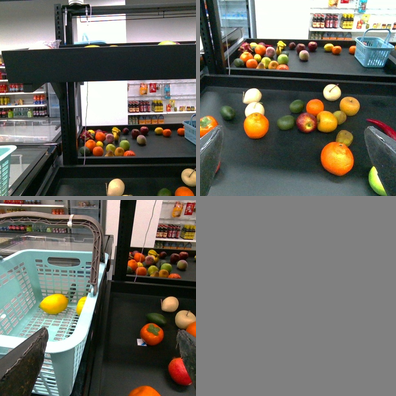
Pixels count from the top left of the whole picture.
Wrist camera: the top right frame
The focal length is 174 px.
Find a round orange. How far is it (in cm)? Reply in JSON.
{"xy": [337, 158], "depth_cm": 50.4}
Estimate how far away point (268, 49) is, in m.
1.481
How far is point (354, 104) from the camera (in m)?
0.776
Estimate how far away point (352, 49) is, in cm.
162.0
